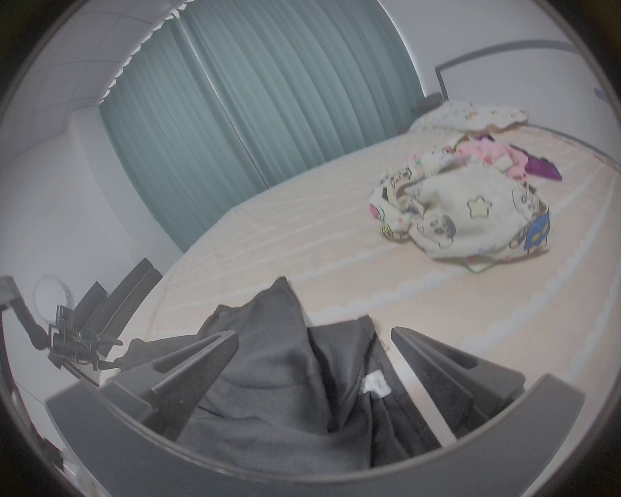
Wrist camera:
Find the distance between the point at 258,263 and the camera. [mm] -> 337 millimeters
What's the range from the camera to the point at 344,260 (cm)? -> 23.7 centimeters
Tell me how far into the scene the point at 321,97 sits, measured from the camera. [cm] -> 110.2 centimeters
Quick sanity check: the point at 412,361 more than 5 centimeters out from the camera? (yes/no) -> yes
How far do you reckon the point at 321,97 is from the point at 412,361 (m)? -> 1.673 meters
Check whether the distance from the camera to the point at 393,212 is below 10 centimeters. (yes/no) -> no
